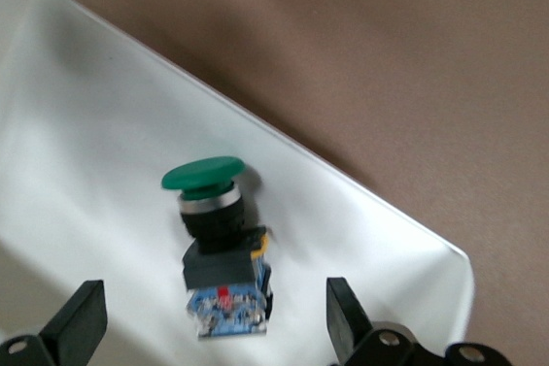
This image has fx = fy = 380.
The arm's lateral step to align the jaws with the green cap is 8 mm to the left.
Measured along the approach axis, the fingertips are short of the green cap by 18 mm.
